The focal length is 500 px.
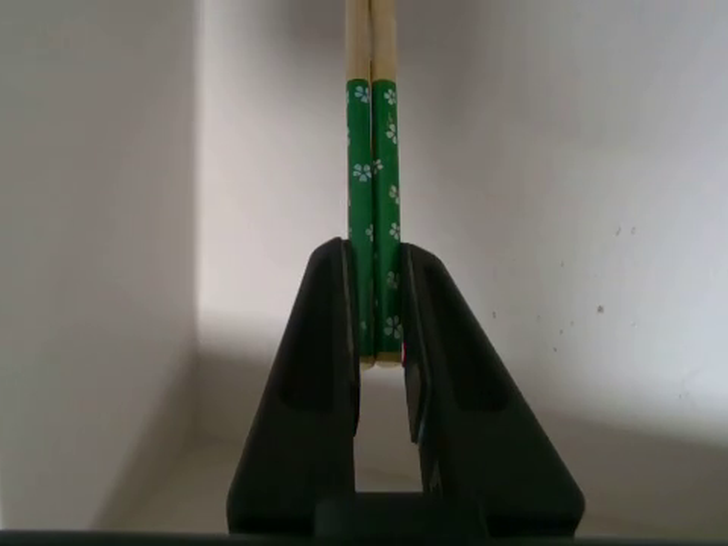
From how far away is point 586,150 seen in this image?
0.222 metres

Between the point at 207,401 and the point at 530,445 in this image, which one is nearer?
the point at 530,445

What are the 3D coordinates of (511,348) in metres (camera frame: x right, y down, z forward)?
(0.072, 0.037, 0.246)

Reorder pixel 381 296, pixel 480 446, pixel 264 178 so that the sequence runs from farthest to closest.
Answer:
pixel 264 178 > pixel 381 296 > pixel 480 446

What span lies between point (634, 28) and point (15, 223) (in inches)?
9.37

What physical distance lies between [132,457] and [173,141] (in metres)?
0.148

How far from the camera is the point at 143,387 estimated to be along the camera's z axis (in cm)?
22.6

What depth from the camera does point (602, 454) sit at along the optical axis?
0.256 metres

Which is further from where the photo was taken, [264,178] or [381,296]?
[264,178]

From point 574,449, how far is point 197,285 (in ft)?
0.703

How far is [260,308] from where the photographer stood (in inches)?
10.45

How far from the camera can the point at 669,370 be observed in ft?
0.778

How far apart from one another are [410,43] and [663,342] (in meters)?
0.177

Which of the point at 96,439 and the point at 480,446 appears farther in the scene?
the point at 96,439

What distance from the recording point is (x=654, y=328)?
233mm

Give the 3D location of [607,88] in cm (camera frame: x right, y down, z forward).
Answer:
(10.2, -7.8, 21.3)

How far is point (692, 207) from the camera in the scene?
0.220 meters

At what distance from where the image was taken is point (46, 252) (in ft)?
0.519

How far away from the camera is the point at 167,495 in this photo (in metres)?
0.243

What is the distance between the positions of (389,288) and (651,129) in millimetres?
161

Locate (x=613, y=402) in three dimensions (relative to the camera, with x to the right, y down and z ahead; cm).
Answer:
(12.1, 6.3, 24.7)

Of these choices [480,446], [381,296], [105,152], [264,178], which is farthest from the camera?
[264,178]

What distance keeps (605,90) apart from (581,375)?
13.1 centimetres
